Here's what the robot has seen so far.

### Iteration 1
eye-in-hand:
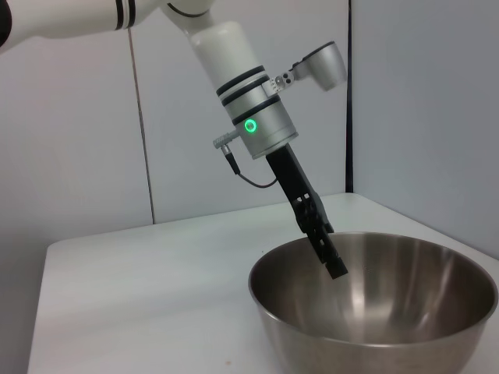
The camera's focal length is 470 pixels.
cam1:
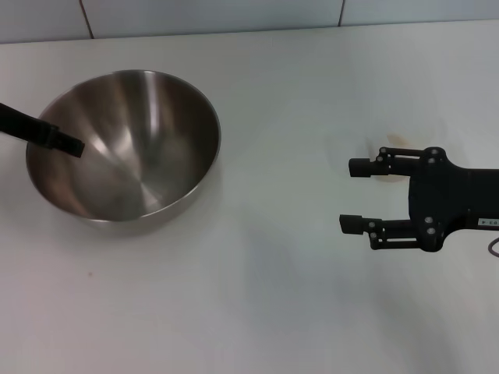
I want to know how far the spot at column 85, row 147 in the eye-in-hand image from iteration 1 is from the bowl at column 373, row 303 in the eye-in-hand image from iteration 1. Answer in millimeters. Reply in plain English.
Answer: The vector from the spot at column 85, row 147 in the eye-in-hand image from iteration 1 to the bowl at column 373, row 303 in the eye-in-hand image from iteration 1 has a length of 530 mm.

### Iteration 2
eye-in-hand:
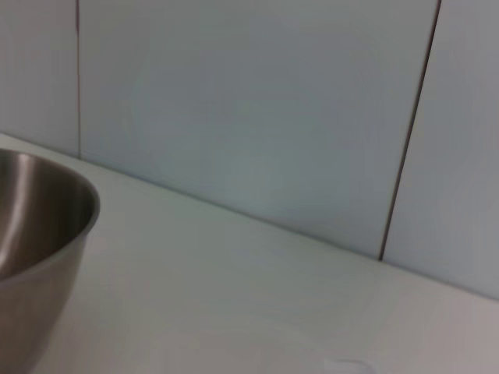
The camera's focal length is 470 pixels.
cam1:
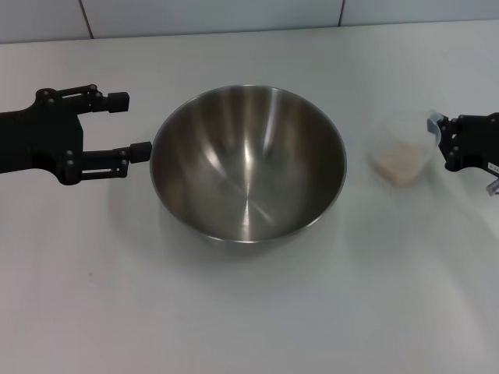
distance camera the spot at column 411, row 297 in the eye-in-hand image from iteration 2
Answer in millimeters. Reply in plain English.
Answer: The camera is separated from the spot at column 411, row 297 in the eye-in-hand image from iteration 2 by 391 mm.
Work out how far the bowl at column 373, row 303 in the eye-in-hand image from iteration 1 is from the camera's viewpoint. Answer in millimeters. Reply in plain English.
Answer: In camera coordinates, the bowl at column 373, row 303 in the eye-in-hand image from iteration 1 has a depth of 523 mm.
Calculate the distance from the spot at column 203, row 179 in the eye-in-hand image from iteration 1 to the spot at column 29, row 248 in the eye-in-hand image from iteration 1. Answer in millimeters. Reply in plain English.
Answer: The vector from the spot at column 203, row 179 in the eye-in-hand image from iteration 1 to the spot at column 29, row 248 in the eye-in-hand image from iteration 1 has a length of 317 mm.
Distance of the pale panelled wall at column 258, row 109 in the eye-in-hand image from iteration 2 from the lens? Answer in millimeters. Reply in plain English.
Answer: The distance from the camera to the pale panelled wall at column 258, row 109 in the eye-in-hand image from iteration 2 is 470 mm.
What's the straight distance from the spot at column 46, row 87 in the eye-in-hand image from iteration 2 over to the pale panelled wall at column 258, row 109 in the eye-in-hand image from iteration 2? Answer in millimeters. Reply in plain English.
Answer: The direct distance between the spot at column 46, row 87 in the eye-in-hand image from iteration 2 and the pale panelled wall at column 258, row 109 in the eye-in-hand image from iteration 2 works out to 315 mm.
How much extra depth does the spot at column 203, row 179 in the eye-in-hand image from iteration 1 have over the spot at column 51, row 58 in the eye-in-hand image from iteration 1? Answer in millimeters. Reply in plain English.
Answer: How much farther the spot at column 203, row 179 in the eye-in-hand image from iteration 1 is than the spot at column 51, row 58 in the eye-in-hand image from iteration 1 from the camera: 139 mm.
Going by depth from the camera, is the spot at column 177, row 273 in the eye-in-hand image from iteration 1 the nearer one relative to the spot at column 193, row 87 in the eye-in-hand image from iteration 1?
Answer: Yes
